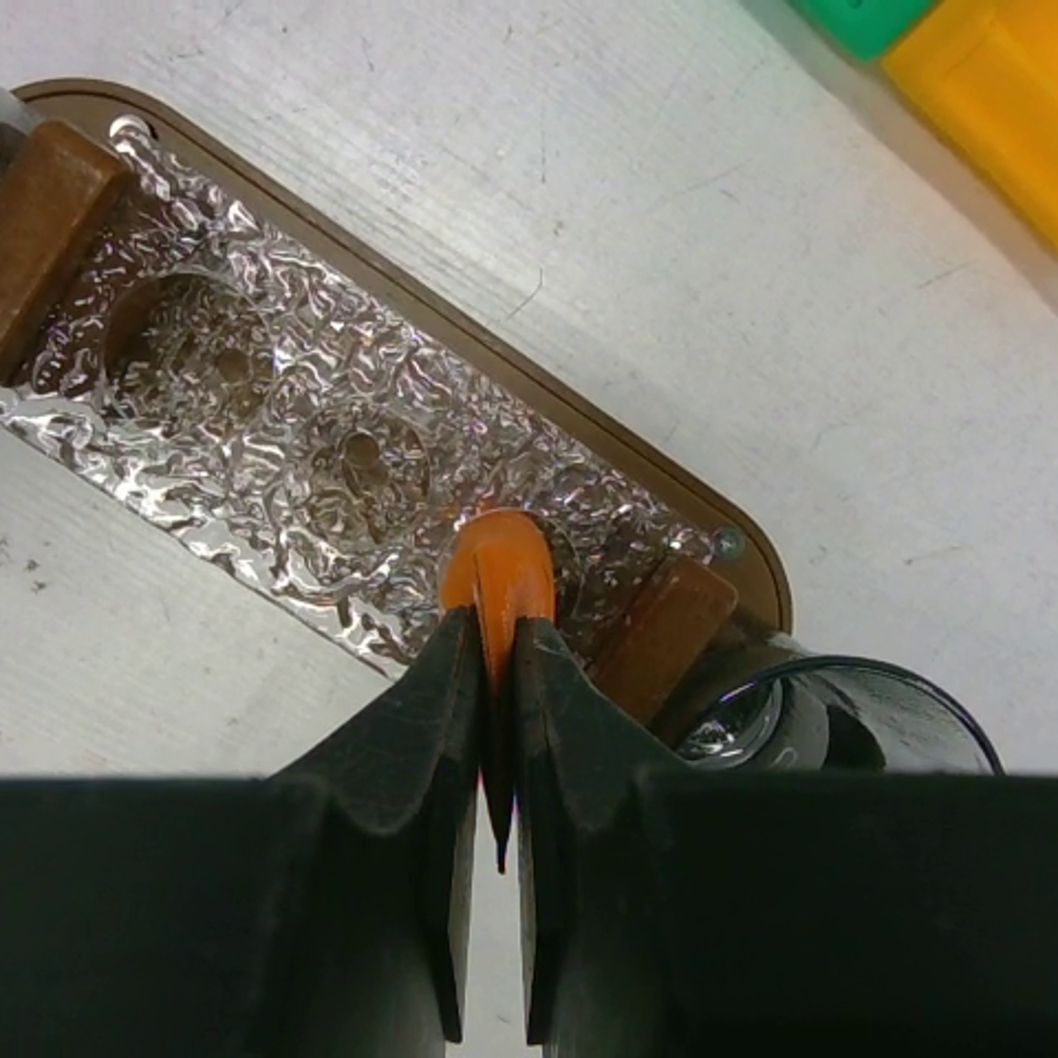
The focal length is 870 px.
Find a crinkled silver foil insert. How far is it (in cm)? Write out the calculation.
Location: (281, 419)
Endpoints: (243, 580), (420, 330)
Apparent size = sqrt((420 - 243)**2 + (580 - 330)**2) = 306 px
Physical size ~ 7.4 cm
Distance = focal length * physical size / apparent size = 870 * 7.4 / 306 = 21.0 cm
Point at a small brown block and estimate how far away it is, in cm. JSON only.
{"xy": [12, 270], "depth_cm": 18.6}
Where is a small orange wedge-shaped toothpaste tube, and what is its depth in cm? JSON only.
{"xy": [501, 567], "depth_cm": 15.7}
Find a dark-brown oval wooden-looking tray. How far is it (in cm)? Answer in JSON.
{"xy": [89, 104], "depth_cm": 25.4}
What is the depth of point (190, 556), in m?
0.302
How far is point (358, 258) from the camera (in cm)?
26.8
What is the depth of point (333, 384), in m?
0.206
